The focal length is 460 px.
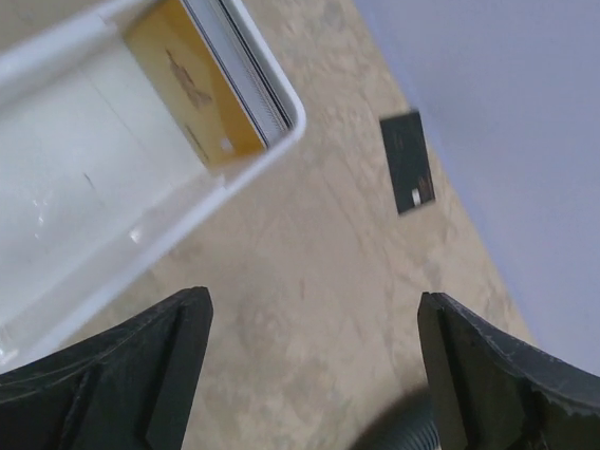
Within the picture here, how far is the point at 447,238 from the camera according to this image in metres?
0.432

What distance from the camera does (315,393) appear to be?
1.117 feet

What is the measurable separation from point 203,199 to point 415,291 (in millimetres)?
244

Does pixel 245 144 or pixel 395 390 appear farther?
pixel 395 390

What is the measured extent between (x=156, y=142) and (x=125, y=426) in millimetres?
203

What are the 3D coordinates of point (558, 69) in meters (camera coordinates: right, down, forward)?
(0.179, -0.108, 0.299)

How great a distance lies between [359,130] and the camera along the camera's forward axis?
1.193 ft

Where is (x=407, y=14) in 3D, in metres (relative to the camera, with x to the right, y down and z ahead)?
(0.084, -0.164, 0.346)

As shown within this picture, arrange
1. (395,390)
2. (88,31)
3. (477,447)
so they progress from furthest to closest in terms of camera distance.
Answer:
(395,390), (88,31), (477,447)

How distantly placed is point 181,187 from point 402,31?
22.0 cm

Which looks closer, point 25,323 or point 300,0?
point 25,323

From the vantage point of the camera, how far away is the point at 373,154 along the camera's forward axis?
14.67 inches

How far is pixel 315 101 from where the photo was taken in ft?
1.107

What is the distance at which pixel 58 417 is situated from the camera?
71 millimetres

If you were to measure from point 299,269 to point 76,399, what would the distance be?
25.8cm

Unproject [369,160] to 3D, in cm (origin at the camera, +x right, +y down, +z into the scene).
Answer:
(5.7, -5.3, 37.1)

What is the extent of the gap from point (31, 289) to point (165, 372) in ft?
0.516

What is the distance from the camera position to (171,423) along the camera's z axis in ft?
0.383

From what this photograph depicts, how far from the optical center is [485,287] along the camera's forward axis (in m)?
0.473

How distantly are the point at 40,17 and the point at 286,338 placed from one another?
0.237m

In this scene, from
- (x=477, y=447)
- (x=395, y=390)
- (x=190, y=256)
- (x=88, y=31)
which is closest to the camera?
(x=477, y=447)

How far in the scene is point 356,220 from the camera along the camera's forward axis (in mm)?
363

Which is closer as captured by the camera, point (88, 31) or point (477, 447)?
point (477, 447)
